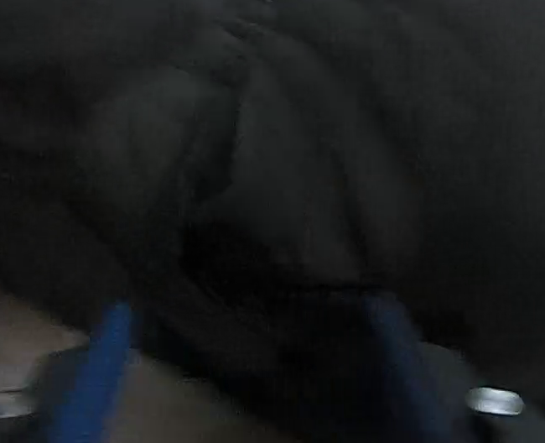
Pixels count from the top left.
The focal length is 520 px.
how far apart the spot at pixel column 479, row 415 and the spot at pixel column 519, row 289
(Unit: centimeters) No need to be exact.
approx 6 cm

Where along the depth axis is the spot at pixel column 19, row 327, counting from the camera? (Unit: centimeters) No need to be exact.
18 cm, roughly.

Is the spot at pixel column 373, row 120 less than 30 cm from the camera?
Yep.

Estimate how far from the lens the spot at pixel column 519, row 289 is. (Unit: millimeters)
I'd estimate 123 mm.

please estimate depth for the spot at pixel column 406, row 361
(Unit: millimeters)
It's roughly 92 mm from the lens.

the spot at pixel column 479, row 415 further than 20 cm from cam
Nope.

